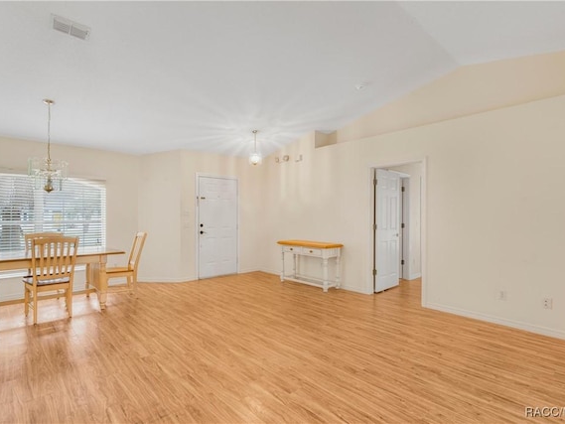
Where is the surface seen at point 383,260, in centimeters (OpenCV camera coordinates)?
(173, 83, 517)

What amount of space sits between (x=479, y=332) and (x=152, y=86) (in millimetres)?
4660

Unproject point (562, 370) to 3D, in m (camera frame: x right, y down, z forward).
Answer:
(2.33, 1.32, 2.53)

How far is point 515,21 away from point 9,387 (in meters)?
5.40

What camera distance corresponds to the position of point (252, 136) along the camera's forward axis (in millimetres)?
5599

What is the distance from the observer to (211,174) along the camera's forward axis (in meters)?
6.27

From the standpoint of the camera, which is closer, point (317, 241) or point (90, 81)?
point (90, 81)

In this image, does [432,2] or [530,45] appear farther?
[530,45]

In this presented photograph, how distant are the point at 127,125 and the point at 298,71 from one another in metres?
2.72

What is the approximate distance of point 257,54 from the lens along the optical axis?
127 inches

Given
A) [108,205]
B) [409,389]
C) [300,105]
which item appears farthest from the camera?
[108,205]

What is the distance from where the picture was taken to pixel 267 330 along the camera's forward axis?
3445 mm

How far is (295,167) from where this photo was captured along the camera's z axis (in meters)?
6.17

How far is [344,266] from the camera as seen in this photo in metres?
5.36

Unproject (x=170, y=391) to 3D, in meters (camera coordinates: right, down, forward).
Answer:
(-0.83, 1.33, 2.23)

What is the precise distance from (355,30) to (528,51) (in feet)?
7.05

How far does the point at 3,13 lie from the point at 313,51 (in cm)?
267

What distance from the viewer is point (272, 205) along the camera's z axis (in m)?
6.74

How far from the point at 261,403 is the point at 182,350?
1.17 metres

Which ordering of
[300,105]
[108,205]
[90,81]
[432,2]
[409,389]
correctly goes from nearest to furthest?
[409,389]
[432,2]
[90,81]
[300,105]
[108,205]

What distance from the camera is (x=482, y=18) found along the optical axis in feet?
9.66

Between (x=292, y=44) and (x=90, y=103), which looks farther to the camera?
(x=90, y=103)

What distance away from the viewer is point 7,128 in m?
4.39
